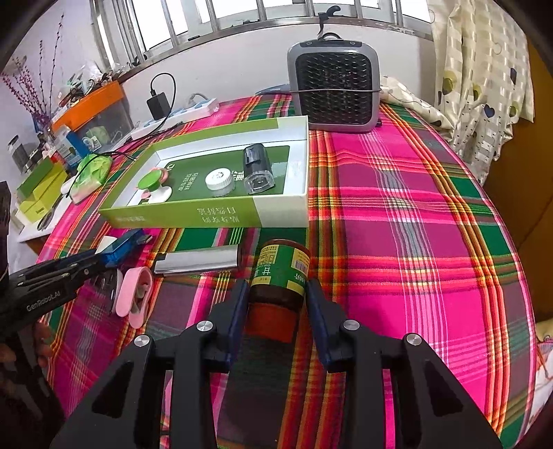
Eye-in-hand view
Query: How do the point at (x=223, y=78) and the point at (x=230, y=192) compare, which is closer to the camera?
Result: point at (x=230, y=192)
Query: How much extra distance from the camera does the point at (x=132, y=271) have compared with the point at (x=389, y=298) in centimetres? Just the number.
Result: 2.2
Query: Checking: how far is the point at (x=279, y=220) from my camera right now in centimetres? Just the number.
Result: 16.3
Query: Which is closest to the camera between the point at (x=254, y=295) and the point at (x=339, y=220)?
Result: point at (x=254, y=295)
